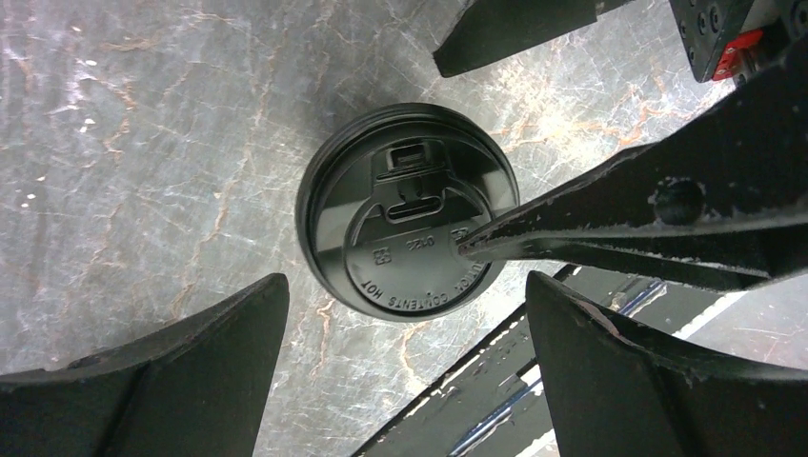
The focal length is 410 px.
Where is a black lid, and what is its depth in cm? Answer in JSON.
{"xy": [408, 183], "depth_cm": 14.5}
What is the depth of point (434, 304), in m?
0.169
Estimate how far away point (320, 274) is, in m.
0.154
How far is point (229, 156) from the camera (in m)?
0.240
